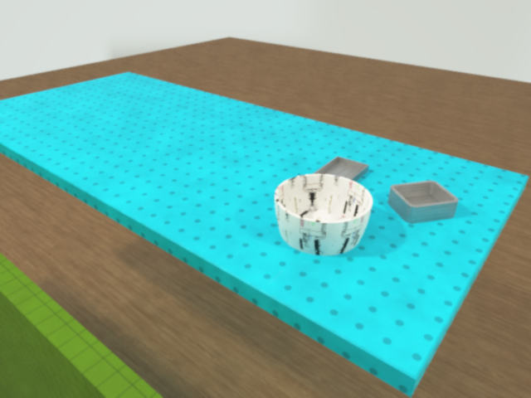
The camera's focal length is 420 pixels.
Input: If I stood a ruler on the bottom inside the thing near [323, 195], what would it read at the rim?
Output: 5.4 cm
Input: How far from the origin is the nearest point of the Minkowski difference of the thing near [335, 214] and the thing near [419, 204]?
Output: 6.6 cm
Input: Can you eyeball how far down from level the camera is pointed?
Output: 31 deg
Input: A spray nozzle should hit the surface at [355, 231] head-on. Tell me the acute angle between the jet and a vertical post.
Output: 83 deg
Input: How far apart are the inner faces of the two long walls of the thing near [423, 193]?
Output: 5.8 cm
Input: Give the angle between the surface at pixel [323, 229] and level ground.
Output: 87 deg
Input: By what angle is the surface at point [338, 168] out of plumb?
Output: 89 deg
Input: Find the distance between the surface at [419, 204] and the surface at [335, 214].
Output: 13.5 cm
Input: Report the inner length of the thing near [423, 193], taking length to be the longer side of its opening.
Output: 7.1 cm
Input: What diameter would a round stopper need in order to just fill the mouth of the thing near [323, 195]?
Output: 12.2 cm
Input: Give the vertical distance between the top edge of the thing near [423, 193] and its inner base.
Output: 2.3 cm
